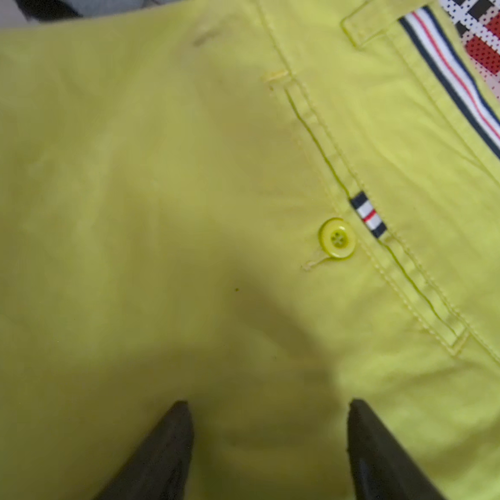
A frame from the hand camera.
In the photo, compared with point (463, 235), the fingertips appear lower.
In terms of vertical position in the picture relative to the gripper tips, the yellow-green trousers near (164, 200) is further up.
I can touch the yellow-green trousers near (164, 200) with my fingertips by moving 0.038 metres left, 0.057 metres up and 0.040 metres forward.
